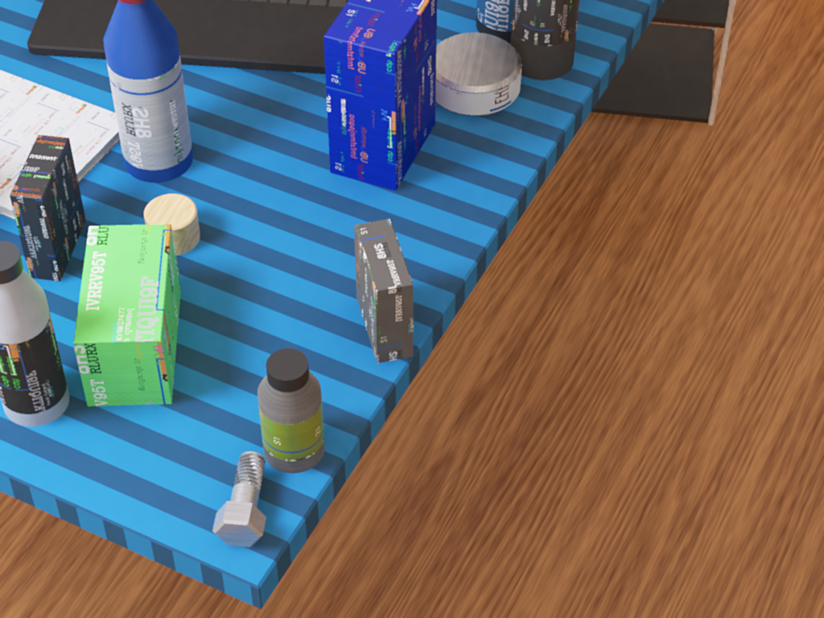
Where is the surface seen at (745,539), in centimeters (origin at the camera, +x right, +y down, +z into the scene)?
(45.3, 31.3, 223.7)

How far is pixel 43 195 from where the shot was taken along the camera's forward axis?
128.4 centimetres

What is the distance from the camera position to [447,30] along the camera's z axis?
157.5 cm

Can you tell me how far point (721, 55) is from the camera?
2702mm

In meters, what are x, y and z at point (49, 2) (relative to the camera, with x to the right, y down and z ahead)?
(-0.349, -0.295, 1.583)

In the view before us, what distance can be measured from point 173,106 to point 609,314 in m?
1.255

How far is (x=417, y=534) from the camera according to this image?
224.2 centimetres

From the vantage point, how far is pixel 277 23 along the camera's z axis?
5.124 feet

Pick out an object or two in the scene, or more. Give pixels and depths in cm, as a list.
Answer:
- bottle [290, 413]: 116.8 cm
- cylinder [175, 216]: 135.5 cm

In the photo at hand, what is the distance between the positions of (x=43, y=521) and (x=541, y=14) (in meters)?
1.145

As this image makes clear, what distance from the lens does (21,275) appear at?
1159 millimetres

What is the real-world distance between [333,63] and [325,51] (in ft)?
0.039

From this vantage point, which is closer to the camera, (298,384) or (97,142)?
(298,384)

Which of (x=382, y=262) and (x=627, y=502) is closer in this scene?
(x=382, y=262)

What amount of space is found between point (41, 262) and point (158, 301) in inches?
6.04

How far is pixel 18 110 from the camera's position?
4.851ft

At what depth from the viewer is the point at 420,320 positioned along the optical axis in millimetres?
1322
